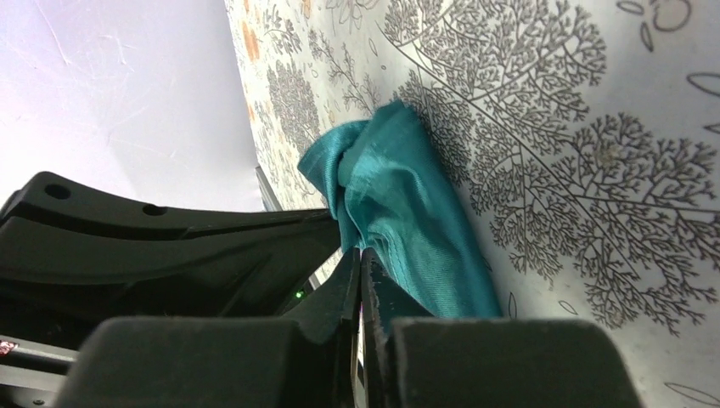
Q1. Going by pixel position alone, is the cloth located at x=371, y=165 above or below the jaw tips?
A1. Above

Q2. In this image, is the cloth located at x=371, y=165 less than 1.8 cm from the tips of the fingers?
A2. No

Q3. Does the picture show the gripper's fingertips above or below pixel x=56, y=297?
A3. Above

